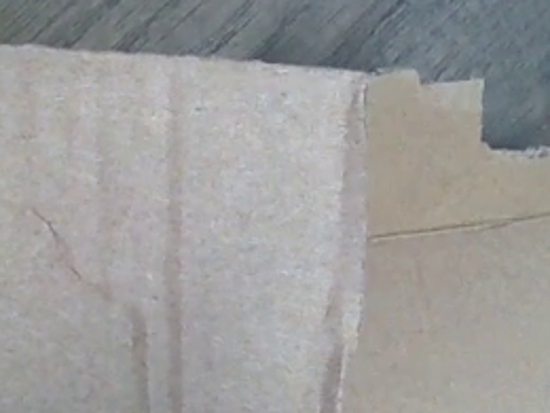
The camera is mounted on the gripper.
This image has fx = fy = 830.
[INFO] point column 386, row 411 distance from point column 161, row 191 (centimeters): 13.2
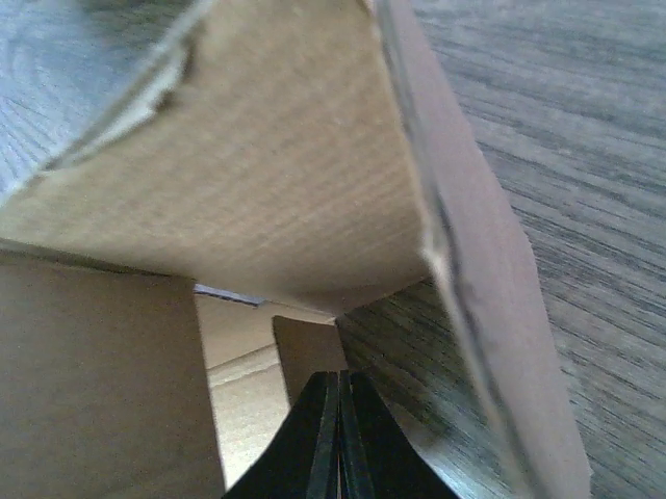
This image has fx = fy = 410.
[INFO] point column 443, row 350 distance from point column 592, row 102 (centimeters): 8.0
